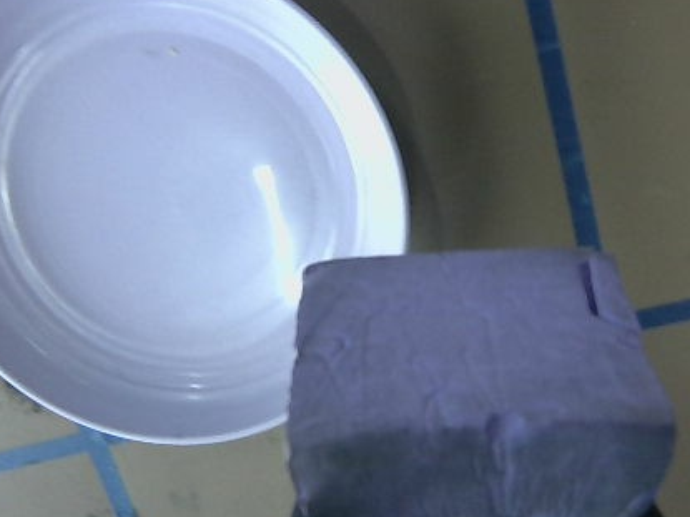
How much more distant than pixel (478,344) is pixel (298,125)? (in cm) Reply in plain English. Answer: The difference in camera distance, pixel (298,125) minus pixel (478,344), is 17.7 cm.
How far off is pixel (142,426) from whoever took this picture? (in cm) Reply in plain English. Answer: In camera coordinates, pixel (142,426) has a depth of 34.0 cm.
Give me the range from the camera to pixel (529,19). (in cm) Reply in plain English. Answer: The estimated depth of pixel (529,19) from the camera is 29.2 cm.
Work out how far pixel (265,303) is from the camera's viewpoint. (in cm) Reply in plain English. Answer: Measured from the camera, pixel (265,303) is 33.9 cm away.
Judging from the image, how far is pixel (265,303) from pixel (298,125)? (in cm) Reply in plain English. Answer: The vector from pixel (265,303) to pixel (298,125) has a length of 7.9 cm.
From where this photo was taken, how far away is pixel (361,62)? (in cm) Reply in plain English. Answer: The depth of pixel (361,62) is 30.5 cm.
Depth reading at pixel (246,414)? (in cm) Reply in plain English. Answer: Pixel (246,414) is at a depth of 33.6 cm.
